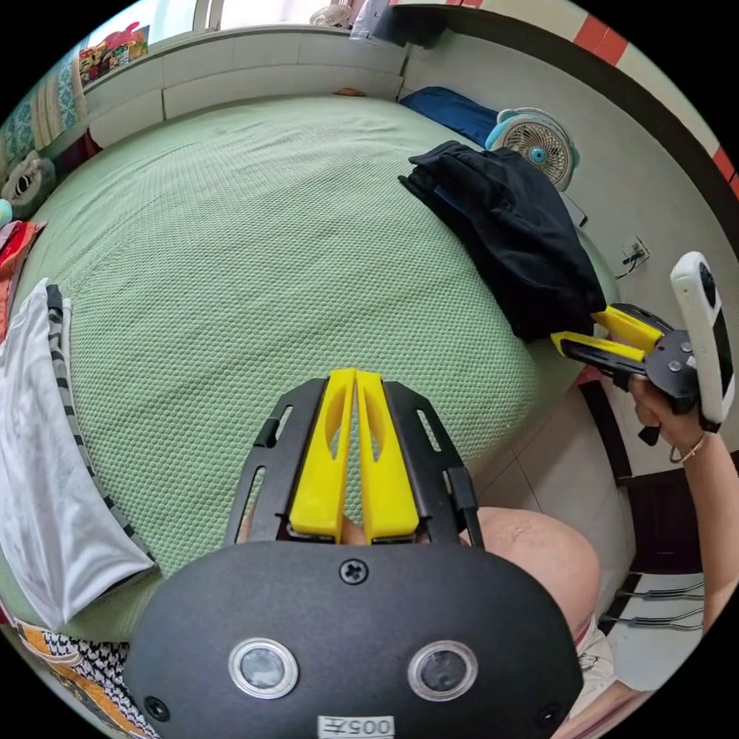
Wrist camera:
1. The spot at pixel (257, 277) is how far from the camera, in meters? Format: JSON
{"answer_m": 0.279}
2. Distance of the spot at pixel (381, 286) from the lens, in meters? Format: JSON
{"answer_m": 0.315}
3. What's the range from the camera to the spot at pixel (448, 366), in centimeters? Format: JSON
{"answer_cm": 29.5}
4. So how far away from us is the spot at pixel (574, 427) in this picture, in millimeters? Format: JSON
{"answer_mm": 994}
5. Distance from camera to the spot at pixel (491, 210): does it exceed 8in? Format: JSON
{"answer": true}
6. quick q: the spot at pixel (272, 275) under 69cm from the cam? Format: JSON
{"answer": true}
